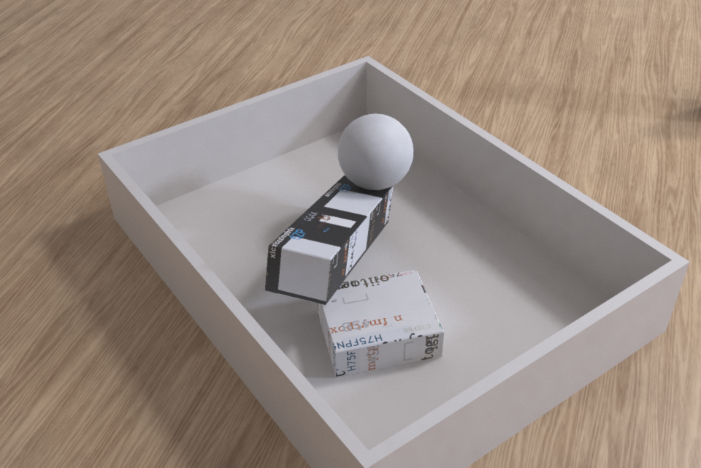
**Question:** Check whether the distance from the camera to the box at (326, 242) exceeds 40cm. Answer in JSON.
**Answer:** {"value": true}

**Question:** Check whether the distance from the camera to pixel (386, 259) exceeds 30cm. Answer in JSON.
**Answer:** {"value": true}

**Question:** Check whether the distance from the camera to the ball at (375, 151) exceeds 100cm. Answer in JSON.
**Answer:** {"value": false}

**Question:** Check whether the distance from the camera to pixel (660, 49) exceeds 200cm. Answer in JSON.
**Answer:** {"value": false}

